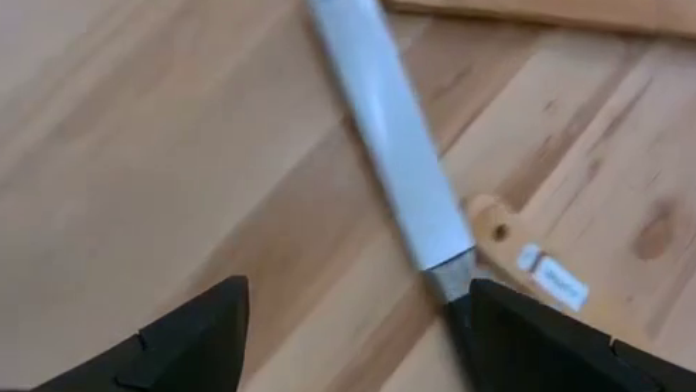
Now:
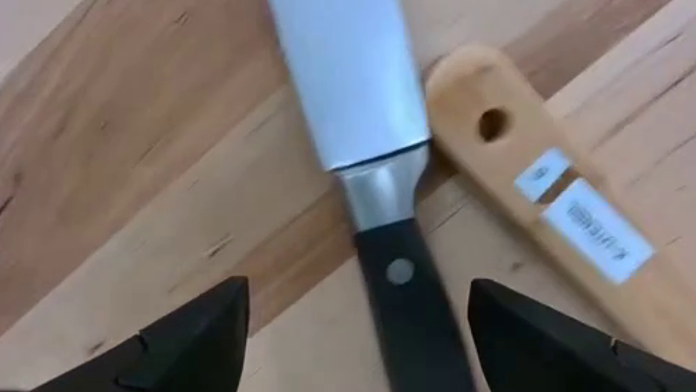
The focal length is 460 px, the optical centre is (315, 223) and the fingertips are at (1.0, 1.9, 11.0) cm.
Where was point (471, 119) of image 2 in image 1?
[488, 231]
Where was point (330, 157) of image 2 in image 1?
[425, 261]
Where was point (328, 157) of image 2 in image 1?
[424, 261]
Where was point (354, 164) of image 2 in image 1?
[439, 264]
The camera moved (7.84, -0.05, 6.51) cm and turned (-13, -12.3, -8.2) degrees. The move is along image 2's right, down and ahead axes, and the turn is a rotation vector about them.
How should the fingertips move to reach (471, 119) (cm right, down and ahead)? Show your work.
Same point in image 1: (488, 231)
Lens distortion: small
Corrected for the turn = (488, 231) rotated by (13, 12.3, 8.2) degrees = (622, 156)
Disparity in x = 622 − 471 = 151 px
Pixels from centre = 622 − 315 = 307 px
Depth = (focal length × move right − pixels from centre × move ahead) ÷ disparity = (460 × 7.84 − 307 × 6.51) ÷ 151 = (3606.4 − 1998.57) ÷ 151 = 1607.83 ÷ 151 = 10.6 cm
Right of the camera = (x − centre x) × depth ÷ focal length = (471 − 315) × 10.6 ÷ 460 = 3.6 cm
Down from the camera = (y − centre y) × depth ÷ focal length = (119 − 223) × 10.6 ÷ 460 = -2.4 cm
From the fingertips = (right, down, depth) − fingertips = (3.6, -2.4, 10.6) − (1.0, 1.9, 11.0) = (2.6, -4.3, -0.4) cm
Would closing now pinch that exact spot? no
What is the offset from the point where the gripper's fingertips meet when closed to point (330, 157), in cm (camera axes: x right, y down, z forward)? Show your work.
Same point in image 1: (425, 261)
Lens distortion: small
Corrected for the turn = (425, 261) rotated by (13, 12.3, 8.2) degrees = (538, 179)
Disparity in x = 538 − 330 = 208 px
Pixels from centre = 538 − 315 = 223 px
Depth = (focal length × move right − pixels from centre × move ahead) ÷ disparity = (460 × 7.84 − 223 × 6.51) ÷ 208 = (3606.4 − 1451.73) ÷ 208 = 2154.67 ÷ 208 = 10.4 cm
Right of the camera = (x − centre x) × depth ÷ focal length = (330 − 315) × 10.4 ÷ 460 = 0.3 cm
Down from the camera = (y − centre y) × depth ÷ focal length = (157 − 223) × 10.4 ÷ 460 = -1.5 cm
From the fingertips = (right, down, depth) − fingertips = (0.3, -1.5, 10.4) − (1.0, 1.9, 11.0) = (-0.7, -3.4, -0.6) cm
Would closing now pinch that exact spot? no
